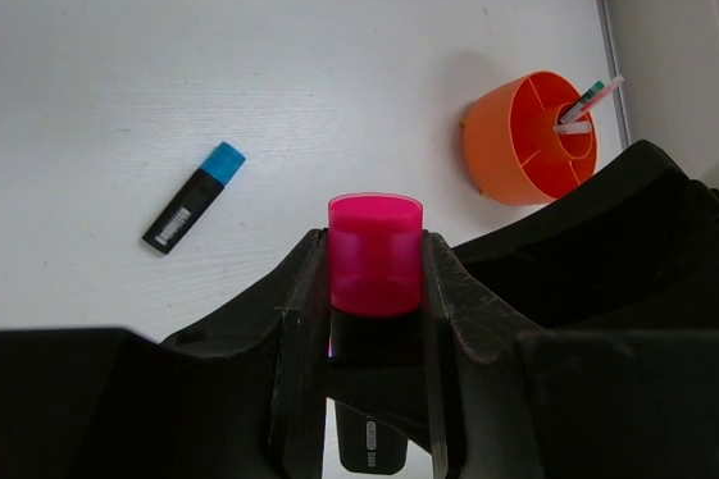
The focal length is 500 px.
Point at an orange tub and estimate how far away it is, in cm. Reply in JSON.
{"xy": [494, 151], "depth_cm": 54.1}
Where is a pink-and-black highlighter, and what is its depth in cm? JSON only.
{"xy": [374, 279], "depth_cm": 13.4}
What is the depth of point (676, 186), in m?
0.155
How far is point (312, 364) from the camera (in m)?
0.094
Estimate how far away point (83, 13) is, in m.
0.398
